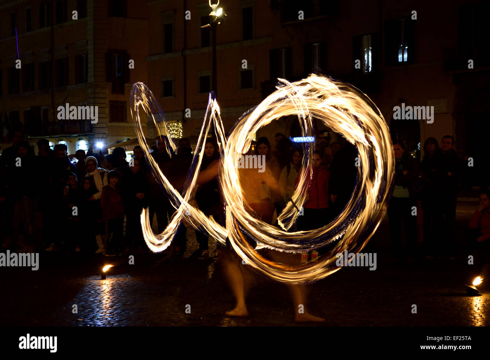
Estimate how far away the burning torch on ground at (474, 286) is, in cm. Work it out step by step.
Endpoints: (477, 276), (477, 295)
True size ≈ 23.3 cm
Apparent size = 295 − 276 = 19 px
Focal length ≈ 620 px
Depth = focal length × true size / apparent size = 620 × 23.3 / 19 = 760.3 cm
